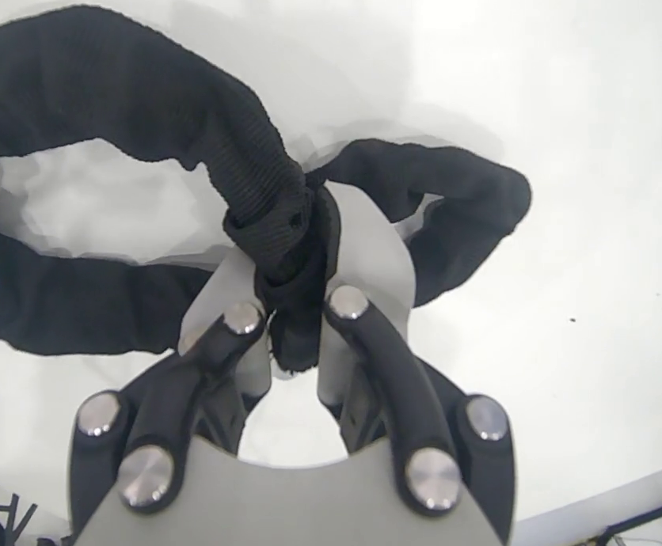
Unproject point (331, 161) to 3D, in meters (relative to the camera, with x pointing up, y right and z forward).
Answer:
(0.037, 0.000, 0.126)

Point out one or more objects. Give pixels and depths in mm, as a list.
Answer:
- lock (106,81): 82 mm

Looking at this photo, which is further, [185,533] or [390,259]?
[390,259]

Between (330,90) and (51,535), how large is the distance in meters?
2.95

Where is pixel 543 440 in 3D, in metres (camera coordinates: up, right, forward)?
(-0.127, 0.161, 0.315)

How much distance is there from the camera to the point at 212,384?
0.08m

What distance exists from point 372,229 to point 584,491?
0.45 metres

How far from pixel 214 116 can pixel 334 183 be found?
4.1cm

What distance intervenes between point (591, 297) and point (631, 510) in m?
4.27

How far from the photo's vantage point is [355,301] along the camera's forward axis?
8.7 cm

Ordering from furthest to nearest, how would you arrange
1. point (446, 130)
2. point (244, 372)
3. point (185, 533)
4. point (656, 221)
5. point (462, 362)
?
point (462, 362), point (656, 221), point (446, 130), point (244, 372), point (185, 533)

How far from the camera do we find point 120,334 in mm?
144

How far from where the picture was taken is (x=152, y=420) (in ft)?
0.22

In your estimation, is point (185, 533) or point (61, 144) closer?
point (185, 533)

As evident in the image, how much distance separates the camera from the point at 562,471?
14.39 inches

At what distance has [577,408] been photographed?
289 mm

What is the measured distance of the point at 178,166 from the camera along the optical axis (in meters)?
0.12

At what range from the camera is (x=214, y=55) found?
101 mm
